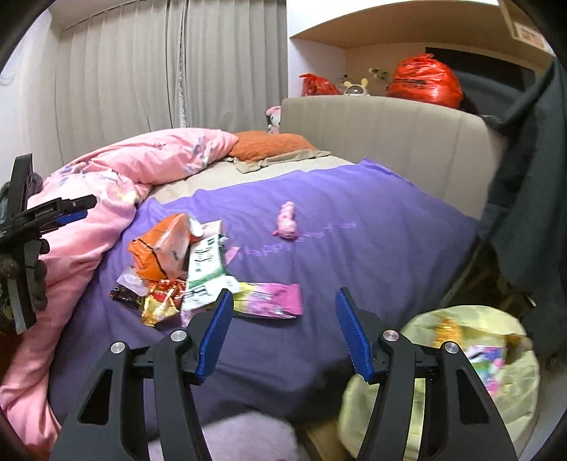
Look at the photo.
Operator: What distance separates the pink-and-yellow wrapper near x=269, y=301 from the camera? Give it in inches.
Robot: Around 10.6 inches
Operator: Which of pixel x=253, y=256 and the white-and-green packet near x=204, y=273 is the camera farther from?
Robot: Pixel x=253, y=256
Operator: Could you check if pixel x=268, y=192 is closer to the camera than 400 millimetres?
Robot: No
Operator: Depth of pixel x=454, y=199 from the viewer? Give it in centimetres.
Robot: Around 56.8 centimetres
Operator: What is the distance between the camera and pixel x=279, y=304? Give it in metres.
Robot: Around 0.264 metres
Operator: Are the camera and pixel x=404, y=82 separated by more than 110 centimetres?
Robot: No
